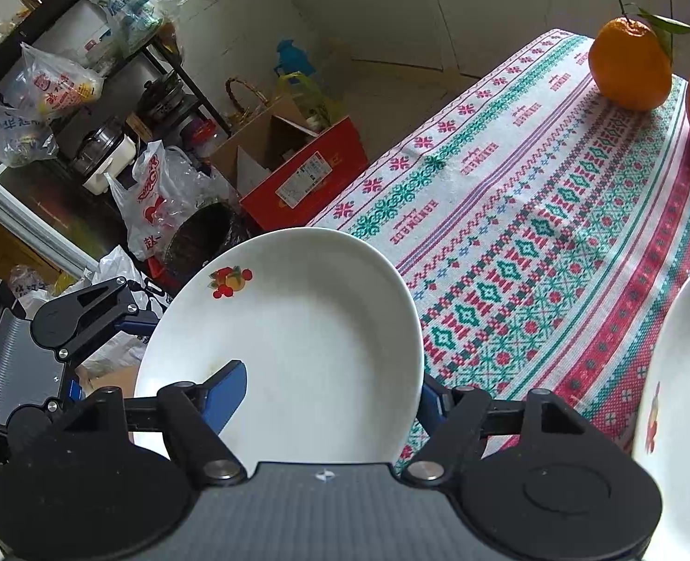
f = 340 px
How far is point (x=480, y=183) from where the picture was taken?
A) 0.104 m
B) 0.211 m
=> B) 0.211 m
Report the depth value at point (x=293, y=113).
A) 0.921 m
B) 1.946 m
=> A) 0.921 m
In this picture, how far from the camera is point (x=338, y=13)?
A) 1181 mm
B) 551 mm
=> A) 1181 mm
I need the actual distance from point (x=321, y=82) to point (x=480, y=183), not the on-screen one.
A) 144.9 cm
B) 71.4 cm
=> A) 144.9 cm
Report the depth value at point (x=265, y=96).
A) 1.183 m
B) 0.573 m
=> A) 1.183 m
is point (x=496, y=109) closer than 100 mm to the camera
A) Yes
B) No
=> B) No
